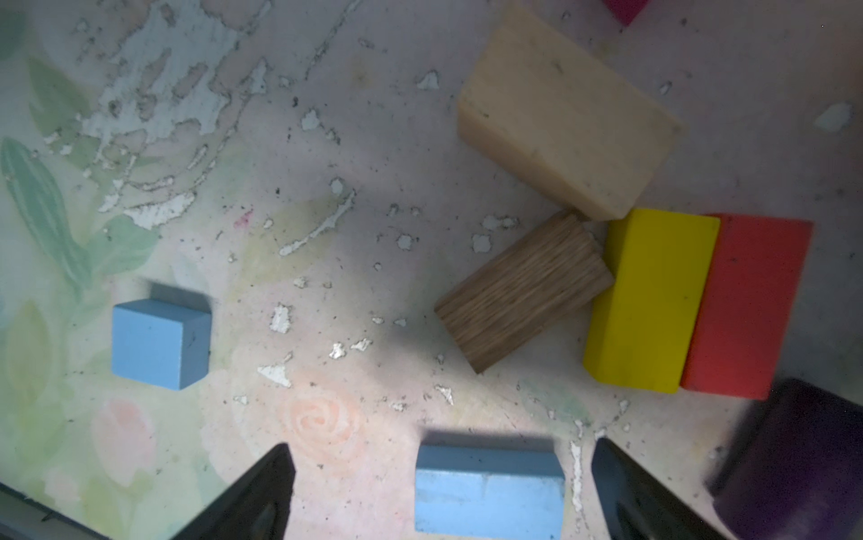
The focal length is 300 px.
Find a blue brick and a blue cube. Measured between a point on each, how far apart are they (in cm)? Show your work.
Blue brick: pixel (492, 493), depth ≈ 12.2 cm
Blue cube: pixel (160, 334), depth ≈ 12.1 cm
Difference across the image ≈ 14.6 cm
Depth difference = 12.2 − 12.1 = 0.1 cm
Straight-line distance = √(difference across the image² + depth difference²) = √(14.6² + 0.1²) = 14.6 cm
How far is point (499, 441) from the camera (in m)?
0.134
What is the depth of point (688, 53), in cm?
10.7
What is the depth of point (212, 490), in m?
0.148
